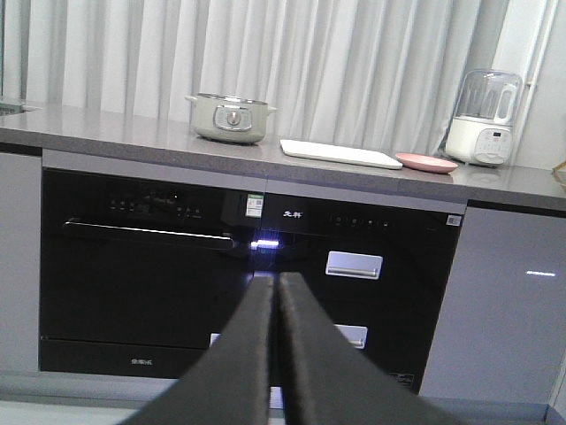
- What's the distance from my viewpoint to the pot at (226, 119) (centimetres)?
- Roughly 133.4 cm from the viewpoint.
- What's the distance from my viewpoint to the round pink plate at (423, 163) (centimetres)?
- Roughly 136.4 cm from the viewpoint.
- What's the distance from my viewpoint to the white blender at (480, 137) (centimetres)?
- Roughly 165.4 cm from the viewpoint.
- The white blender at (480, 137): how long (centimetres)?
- I'd say 35.6 cm.
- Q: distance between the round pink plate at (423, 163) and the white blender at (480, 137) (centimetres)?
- Somewhere around 44.4 cm.
